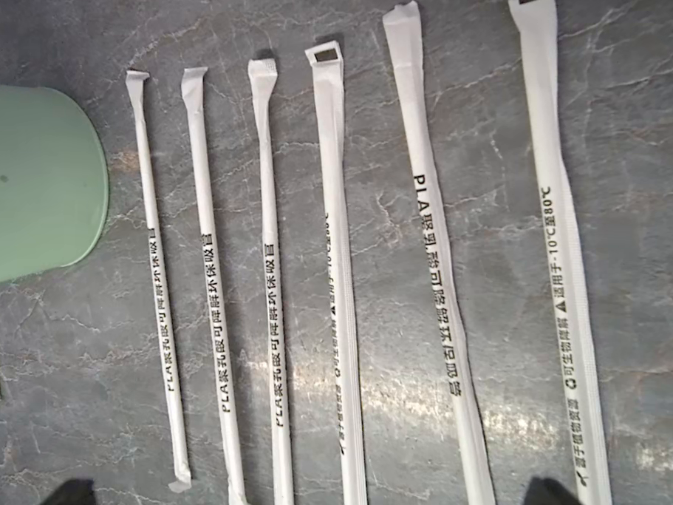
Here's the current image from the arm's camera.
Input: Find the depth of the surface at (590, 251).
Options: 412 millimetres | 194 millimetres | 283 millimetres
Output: 194 millimetres
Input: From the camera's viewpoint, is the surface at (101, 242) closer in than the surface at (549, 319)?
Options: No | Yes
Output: No
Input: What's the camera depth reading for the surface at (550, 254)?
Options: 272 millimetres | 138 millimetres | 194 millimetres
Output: 194 millimetres
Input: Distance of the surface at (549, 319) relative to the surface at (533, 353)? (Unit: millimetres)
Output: 15 millimetres
